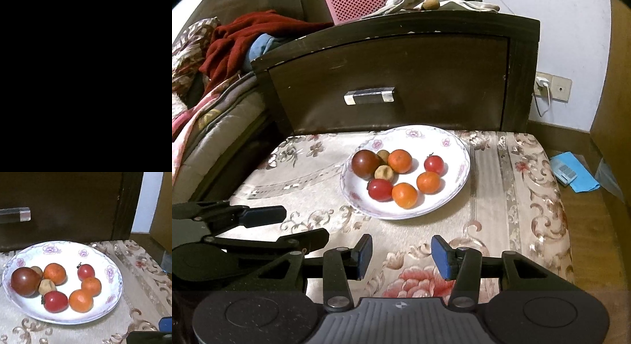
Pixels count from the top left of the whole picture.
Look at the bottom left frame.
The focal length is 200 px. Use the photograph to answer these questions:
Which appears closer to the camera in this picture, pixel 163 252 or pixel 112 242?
pixel 112 242

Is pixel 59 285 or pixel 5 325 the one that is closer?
pixel 5 325

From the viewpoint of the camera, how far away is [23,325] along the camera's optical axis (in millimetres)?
250

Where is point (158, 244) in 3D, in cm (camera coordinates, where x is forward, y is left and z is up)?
(97.0, -36.6, 8.2)

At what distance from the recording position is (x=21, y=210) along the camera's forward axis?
32.3 cm

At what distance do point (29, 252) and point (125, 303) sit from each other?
0.18 metres

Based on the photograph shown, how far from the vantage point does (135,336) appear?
0.16 m

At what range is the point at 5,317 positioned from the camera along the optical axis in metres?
0.26

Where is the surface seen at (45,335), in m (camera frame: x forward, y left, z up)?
(0.243, 0.051, -0.100)

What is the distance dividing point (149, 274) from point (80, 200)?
19.0 centimetres

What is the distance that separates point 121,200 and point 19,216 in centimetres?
20.3

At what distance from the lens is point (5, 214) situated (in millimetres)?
309

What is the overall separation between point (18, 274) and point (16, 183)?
157 millimetres

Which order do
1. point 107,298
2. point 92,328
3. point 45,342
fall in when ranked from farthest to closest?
point 107,298 → point 92,328 → point 45,342

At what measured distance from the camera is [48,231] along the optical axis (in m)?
0.38

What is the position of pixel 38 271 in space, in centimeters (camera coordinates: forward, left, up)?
(29.8, 7.2, -2.1)

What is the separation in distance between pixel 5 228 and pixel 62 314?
0.19m

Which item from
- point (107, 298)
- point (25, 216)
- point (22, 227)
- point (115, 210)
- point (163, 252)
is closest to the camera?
point (107, 298)

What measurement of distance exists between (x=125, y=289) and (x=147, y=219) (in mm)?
739

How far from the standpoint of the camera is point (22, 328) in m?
0.24

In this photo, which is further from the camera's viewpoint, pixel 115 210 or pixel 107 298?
pixel 115 210

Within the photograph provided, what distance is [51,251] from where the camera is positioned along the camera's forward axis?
1.179 ft

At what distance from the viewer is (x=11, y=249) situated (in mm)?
367
